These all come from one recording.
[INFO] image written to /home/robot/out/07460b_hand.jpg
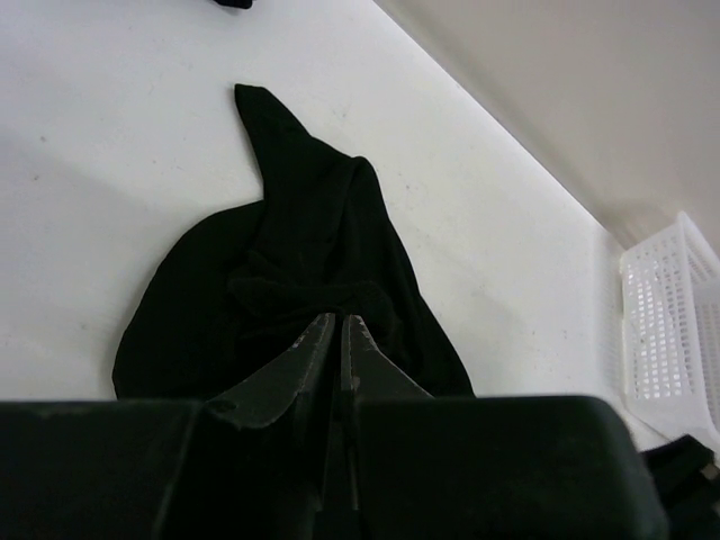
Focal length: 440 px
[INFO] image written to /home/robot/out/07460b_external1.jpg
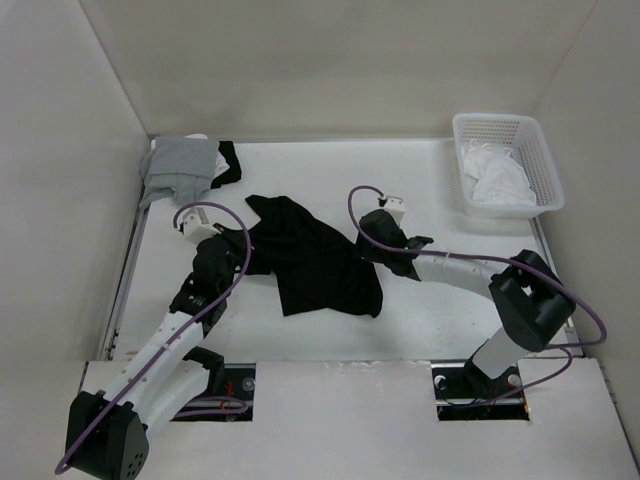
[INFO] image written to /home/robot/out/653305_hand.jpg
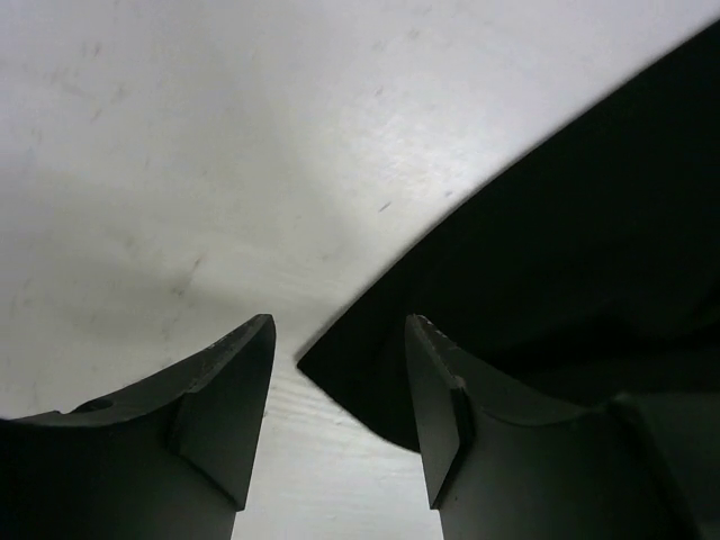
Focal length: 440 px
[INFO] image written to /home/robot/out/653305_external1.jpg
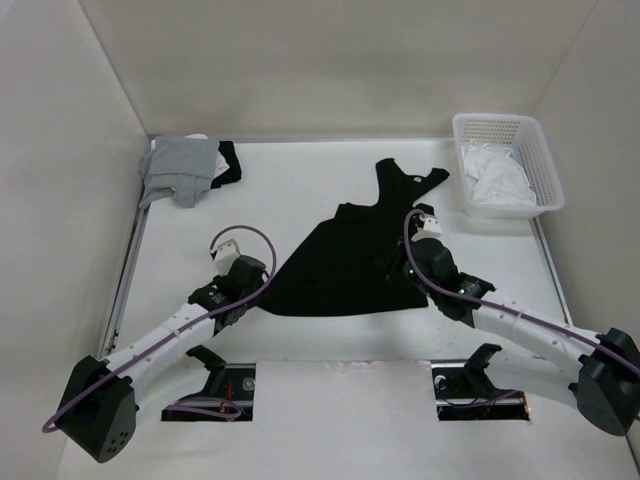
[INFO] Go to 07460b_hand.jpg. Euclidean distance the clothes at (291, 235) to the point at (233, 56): 6.0 inches.
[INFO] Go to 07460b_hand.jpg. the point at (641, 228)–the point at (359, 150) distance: 23.6 inches.
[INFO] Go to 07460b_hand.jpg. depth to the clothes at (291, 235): 12.6 inches.
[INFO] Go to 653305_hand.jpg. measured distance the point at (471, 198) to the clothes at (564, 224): 1.9 inches.
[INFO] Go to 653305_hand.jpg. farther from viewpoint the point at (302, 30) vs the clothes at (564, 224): The clothes at (564, 224).
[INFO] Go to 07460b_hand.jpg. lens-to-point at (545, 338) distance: 20.7 inches.
